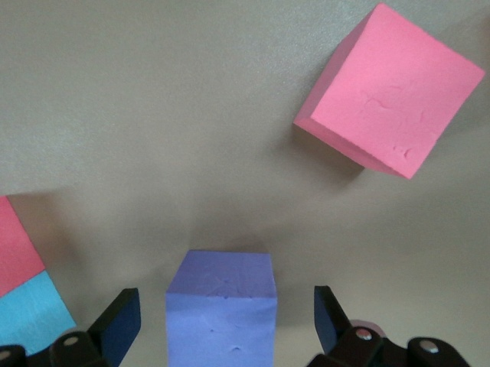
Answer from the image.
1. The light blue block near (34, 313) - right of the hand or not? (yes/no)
no
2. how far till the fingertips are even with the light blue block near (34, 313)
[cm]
That'd be 3.1 cm.
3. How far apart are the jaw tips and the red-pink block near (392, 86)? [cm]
About 13.4 cm straight-line.
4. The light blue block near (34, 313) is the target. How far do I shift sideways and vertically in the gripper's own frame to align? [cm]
Move the gripper 13.1 cm to the left and 3.1 cm down.
